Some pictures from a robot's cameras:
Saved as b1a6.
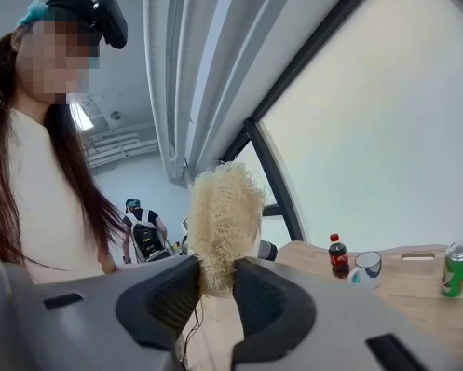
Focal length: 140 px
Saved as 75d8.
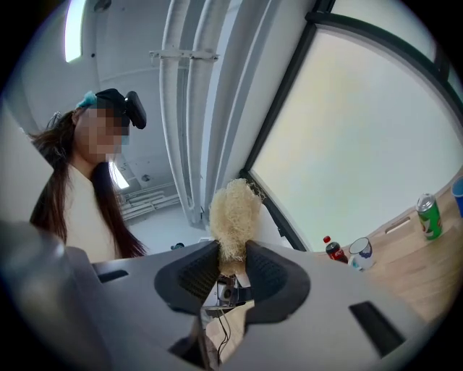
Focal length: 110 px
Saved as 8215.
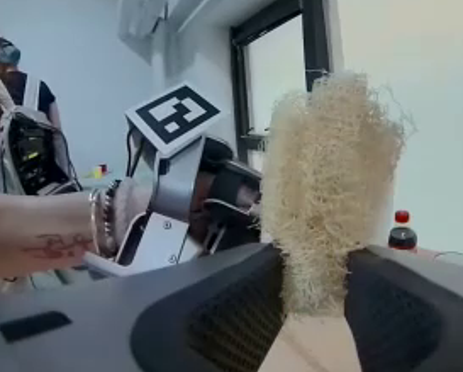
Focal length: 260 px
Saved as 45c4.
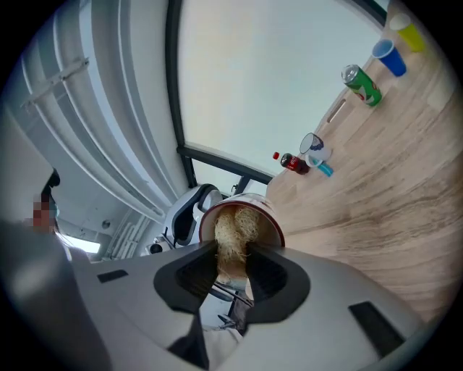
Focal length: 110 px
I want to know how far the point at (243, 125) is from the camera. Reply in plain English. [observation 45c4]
The point at (243, 125) appears at a camera distance of 0.853 metres.

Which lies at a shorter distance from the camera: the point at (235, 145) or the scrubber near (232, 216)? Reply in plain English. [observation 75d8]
For the point at (235, 145) versus the scrubber near (232, 216), closer to the camera is the scrubber near (232, 216).

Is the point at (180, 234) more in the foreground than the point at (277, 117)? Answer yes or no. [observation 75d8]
no

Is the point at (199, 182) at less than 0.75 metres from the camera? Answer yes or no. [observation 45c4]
no

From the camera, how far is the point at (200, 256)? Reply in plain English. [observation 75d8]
The point at (200, 256) sits 0.076 metres from the camera.

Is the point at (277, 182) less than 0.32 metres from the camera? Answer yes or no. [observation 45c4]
no

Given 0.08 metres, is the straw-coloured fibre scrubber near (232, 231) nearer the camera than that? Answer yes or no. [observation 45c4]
no

